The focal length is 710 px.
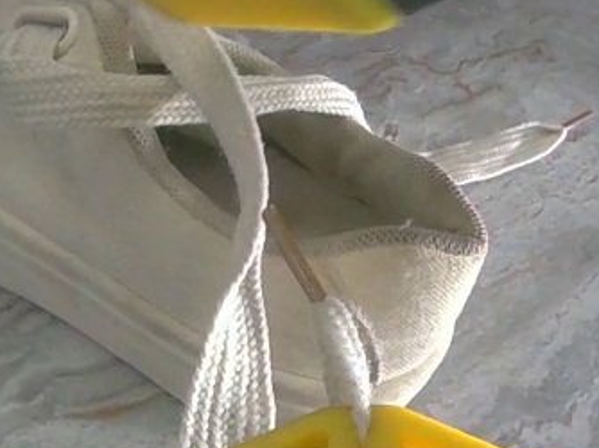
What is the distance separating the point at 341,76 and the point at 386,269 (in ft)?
0.493

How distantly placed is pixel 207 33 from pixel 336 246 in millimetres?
52

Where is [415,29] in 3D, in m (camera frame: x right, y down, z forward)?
(0.052, -0.087, 0.308)

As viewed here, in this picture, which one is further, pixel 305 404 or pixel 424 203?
pixel 305 404

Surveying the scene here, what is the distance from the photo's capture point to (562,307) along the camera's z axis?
0.254 m

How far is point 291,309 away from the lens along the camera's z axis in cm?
16.4

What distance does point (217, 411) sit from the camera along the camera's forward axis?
0.127 metres

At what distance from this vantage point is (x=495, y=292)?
0.820 ft

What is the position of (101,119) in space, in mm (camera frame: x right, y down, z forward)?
(-41, -22, 148)

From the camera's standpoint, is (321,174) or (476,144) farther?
(476,144)

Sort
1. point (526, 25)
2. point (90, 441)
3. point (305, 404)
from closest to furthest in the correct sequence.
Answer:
point (305, 404), point (90, 441), point (526, 25)

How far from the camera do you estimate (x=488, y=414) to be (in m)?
0.227

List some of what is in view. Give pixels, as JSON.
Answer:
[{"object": "lace", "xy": [239, 292]}]

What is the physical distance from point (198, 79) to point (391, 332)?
71 mm

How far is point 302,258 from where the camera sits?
6.13 inches

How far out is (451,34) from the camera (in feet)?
1.022

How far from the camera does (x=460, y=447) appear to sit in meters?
0.078
